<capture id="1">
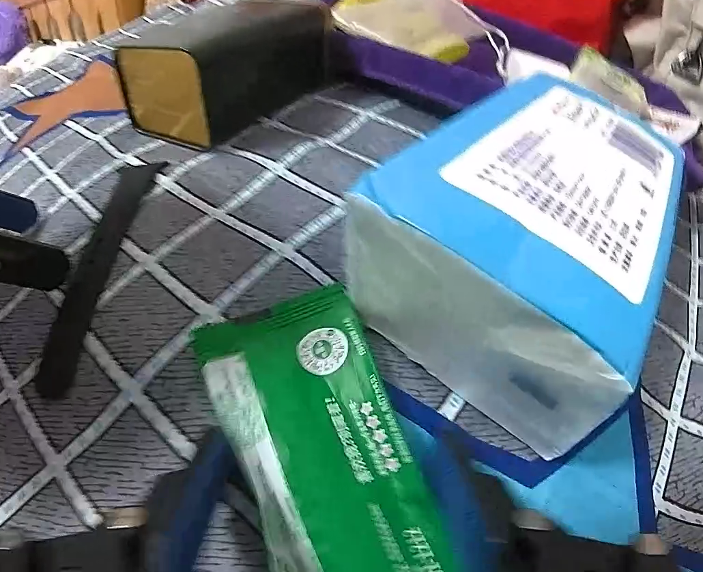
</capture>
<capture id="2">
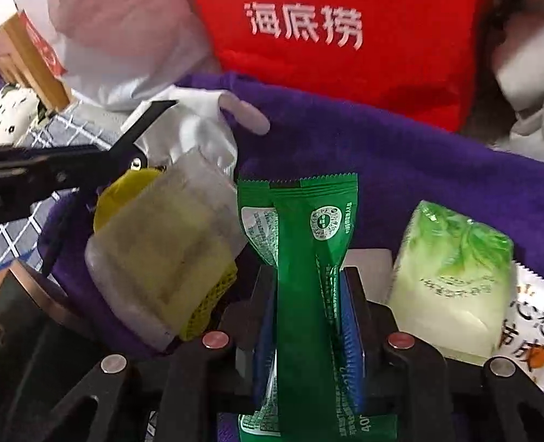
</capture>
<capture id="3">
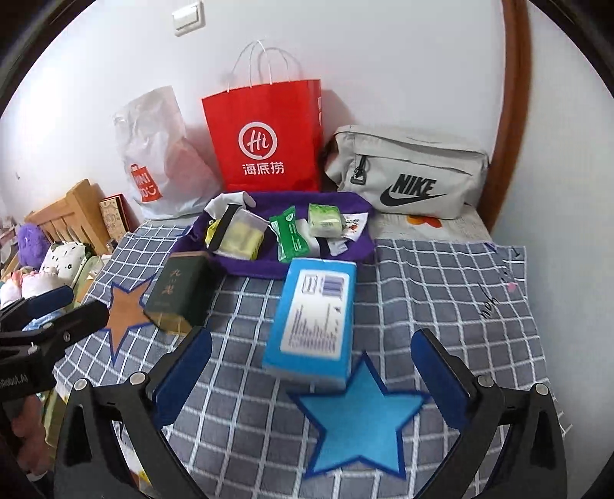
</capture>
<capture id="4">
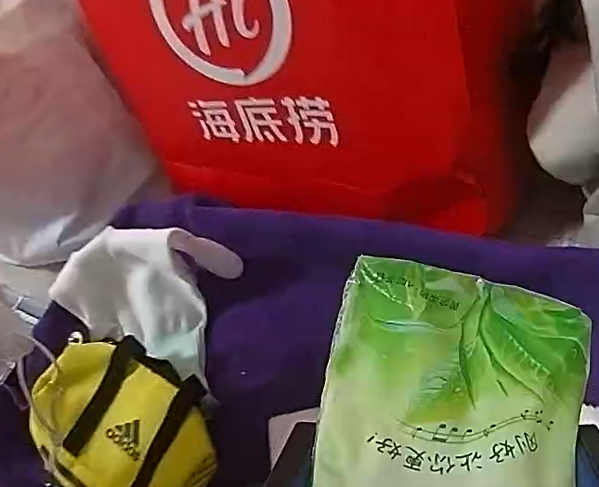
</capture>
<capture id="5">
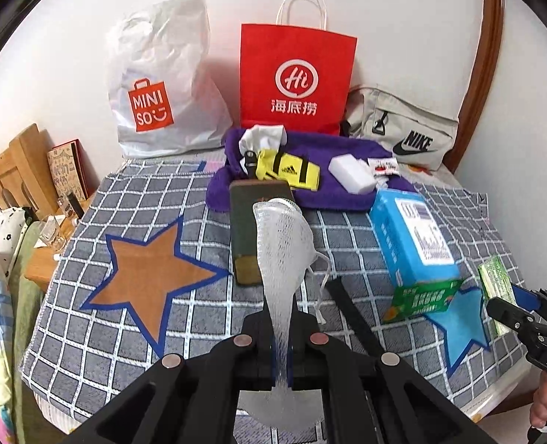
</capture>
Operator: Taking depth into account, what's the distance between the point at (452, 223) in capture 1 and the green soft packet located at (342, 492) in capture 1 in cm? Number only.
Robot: 8
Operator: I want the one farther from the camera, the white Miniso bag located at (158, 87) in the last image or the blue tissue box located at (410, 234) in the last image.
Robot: white Miniso bag
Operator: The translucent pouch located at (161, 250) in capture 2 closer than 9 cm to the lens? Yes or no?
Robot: no
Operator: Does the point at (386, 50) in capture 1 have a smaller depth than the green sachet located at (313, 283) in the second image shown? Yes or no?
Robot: no
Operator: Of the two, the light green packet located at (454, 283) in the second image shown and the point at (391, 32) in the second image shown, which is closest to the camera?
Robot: light green packet located at (454, 283) in the second image shown
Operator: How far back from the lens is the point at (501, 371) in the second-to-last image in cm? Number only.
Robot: 11
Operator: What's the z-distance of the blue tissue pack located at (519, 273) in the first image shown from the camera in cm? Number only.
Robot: 9
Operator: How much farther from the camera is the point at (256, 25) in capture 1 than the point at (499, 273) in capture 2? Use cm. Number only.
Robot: 7
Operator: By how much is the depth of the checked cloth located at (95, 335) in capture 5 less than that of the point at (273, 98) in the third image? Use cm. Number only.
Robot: 19
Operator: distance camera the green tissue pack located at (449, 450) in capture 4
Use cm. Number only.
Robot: 10
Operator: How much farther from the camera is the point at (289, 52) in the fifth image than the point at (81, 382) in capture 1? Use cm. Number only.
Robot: 23
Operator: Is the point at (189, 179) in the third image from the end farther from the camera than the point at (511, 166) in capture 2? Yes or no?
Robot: yes
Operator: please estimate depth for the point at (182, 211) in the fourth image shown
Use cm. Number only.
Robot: 35
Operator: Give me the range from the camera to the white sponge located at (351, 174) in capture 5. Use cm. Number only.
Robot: 38
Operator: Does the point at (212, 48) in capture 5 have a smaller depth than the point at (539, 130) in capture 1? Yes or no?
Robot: no
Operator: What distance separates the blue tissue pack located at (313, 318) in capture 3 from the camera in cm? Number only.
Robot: 26
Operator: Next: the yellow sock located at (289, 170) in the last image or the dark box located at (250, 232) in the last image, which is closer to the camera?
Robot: dark box
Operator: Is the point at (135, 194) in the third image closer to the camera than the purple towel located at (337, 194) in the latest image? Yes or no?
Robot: no
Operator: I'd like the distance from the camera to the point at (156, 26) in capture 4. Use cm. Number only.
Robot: 28
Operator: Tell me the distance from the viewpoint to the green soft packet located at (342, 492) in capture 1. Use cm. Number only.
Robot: 11
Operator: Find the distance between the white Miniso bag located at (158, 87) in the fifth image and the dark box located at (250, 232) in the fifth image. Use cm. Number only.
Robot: 31
